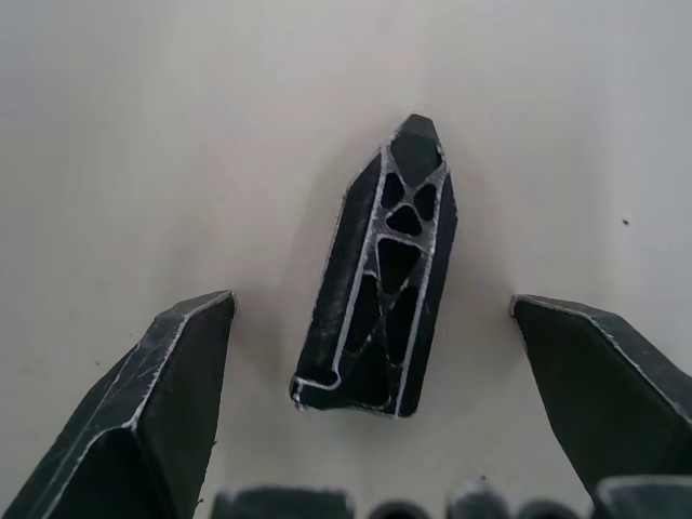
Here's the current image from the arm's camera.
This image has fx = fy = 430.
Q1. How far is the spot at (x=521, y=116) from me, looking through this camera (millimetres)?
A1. 111 mm

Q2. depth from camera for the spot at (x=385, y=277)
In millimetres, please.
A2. 85 mm

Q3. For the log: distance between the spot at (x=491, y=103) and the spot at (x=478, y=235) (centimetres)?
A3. 3.6 cm

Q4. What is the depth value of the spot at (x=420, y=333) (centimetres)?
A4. 8.5 cm

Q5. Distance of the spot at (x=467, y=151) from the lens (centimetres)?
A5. 10.8 cm

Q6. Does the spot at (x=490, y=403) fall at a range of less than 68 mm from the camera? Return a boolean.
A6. False

